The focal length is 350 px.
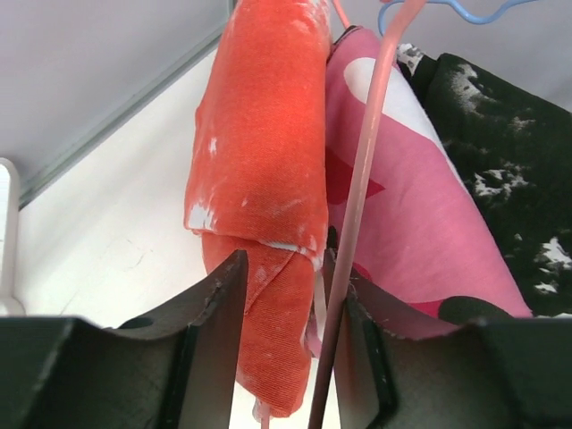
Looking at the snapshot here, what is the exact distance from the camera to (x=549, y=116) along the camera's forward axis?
0.739ft

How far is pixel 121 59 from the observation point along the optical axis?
17.40 inches

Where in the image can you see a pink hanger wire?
(362, 179)

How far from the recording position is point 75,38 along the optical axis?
375 millimetres

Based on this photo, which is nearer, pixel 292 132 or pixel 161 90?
pixel 292 132

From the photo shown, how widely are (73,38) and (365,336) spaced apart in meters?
0.444

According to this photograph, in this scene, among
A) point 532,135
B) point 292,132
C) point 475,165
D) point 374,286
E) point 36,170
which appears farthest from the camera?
point 36,170

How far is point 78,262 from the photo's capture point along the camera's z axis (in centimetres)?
40.4

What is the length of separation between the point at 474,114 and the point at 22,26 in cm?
40.4

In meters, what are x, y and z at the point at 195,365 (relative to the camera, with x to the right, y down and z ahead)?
(-0.018, 0.030, 0.068)

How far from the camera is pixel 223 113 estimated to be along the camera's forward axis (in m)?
0.179

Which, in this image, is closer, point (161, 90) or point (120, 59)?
point (120, 59)

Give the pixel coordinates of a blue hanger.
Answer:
[465, 11]

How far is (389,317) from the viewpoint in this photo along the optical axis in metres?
0.078

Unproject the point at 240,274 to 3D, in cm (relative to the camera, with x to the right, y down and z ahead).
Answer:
(-1.7, 2.3, 12.7)

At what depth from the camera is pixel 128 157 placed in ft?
1.477

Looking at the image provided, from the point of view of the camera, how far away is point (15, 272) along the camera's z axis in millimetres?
392

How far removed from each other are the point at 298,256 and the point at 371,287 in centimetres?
5.9

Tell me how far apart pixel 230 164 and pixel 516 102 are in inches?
7.83
